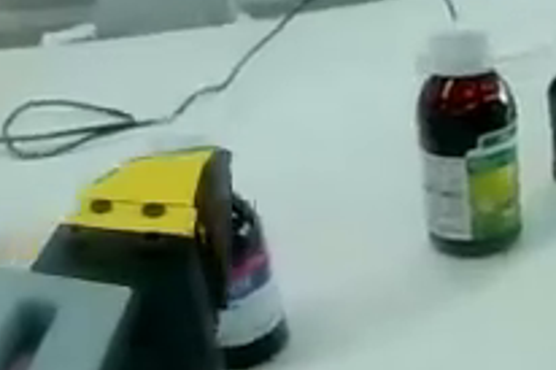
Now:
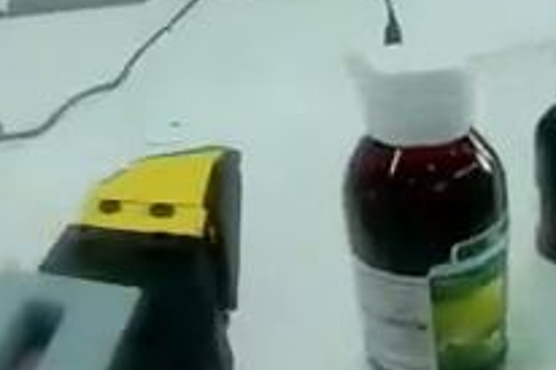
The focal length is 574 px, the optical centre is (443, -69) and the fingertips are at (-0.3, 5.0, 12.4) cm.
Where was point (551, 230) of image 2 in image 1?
out of view
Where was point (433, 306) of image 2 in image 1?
[469, 181]
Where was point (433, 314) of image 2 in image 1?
[468, 184]
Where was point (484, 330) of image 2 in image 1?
[503, 204]
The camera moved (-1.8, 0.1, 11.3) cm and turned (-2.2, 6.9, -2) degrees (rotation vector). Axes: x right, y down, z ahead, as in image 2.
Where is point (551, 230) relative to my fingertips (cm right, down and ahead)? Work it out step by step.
Match in image 1: out of view, so can't triangulate
Depth ≈ 21.1 cm
Right of the camera ≈ 4.5 cm
Down from the camera ≈ 12.4 cm
From the fingertips = (right, down, depth) − fingertips = (4.5, 12.4, 21.1) − (-0.3, 5.0, 12.4) = (4.8, 7.4, 8.7) cm
Would the fingertips close on that exact spot? no
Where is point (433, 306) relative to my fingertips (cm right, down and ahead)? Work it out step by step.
Match in image 1: (469, 181)
Lens distortion: too large to triangulate
Depth ≈ 13.2 cm
Right of the camera ≈ -0.3 cm
Down from the camera ≈ 10.2 cm
From the fingertips = (right, down, depth) − fingertips = (-0.3, 10.2, 13.2) − (-0.3, 5.0, 12.4) = (0.0, 5.2, 0.8) cm
Would the fingertips close on that exact spot? no
